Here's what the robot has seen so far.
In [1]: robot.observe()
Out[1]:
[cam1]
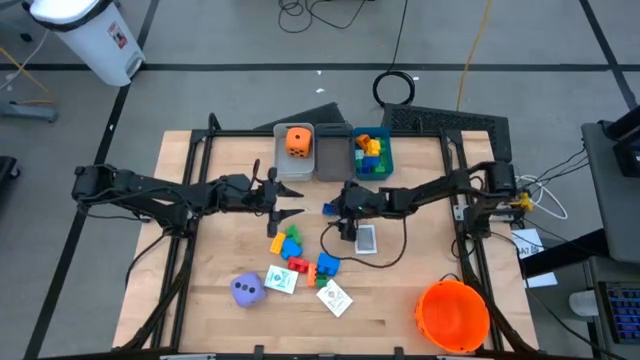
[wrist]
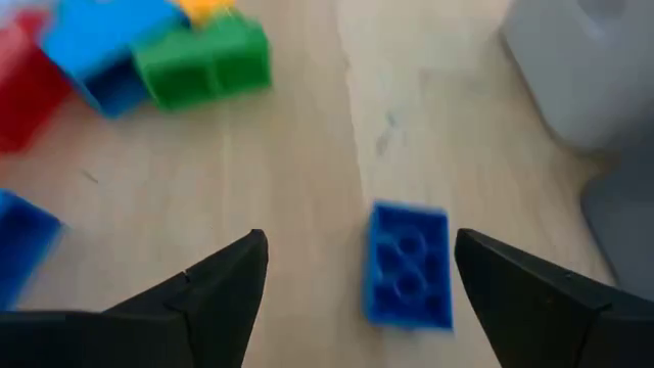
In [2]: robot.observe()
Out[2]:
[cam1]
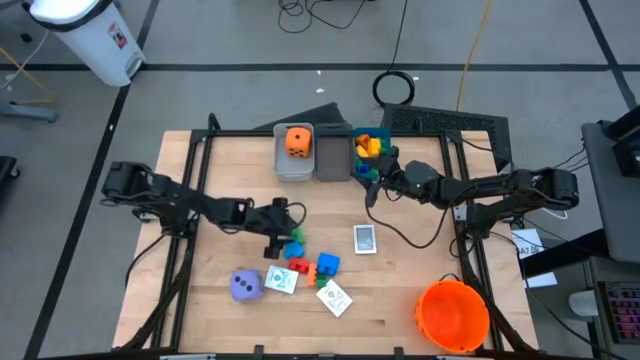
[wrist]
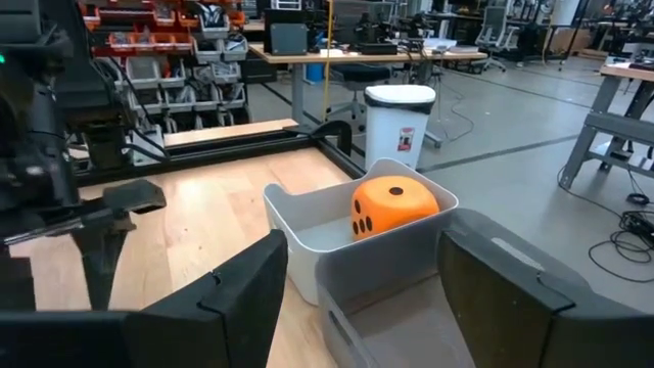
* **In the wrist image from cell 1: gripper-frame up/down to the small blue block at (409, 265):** 1.9 cm down.
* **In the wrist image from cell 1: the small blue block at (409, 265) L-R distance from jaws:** 2.1 cm right.
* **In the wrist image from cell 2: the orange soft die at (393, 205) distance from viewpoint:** 35.2 cm.
